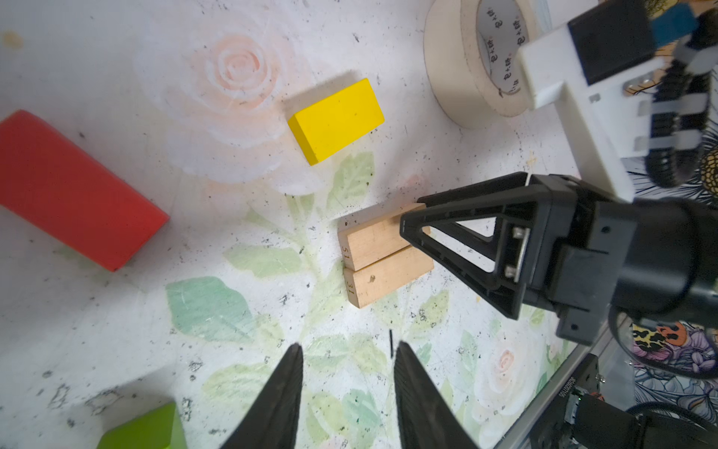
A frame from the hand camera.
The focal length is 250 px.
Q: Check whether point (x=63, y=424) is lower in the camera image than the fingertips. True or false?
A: true
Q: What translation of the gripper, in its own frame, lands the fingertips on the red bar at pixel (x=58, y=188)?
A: left 11.5 centimetres; up 5.2 centimetres; forward 3.5 centimetres
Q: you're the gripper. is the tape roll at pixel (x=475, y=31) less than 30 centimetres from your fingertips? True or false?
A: true
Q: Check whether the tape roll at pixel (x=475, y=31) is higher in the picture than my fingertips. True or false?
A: true
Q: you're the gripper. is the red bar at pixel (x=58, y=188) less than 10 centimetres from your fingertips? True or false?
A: false
